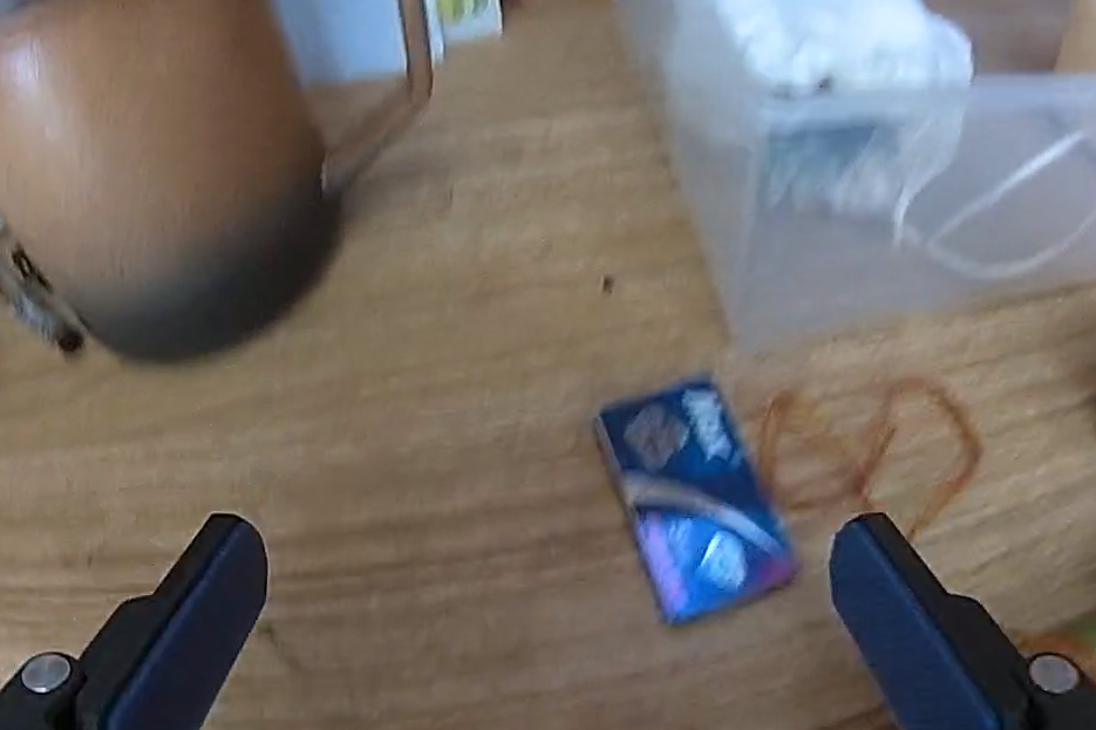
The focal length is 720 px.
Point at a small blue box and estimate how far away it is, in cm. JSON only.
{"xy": [708, 529], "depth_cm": 13.2}
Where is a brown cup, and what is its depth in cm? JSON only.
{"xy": [95, 53], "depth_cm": 10.6}
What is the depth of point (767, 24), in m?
0.166
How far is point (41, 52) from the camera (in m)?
0.099
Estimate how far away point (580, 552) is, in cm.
13.9
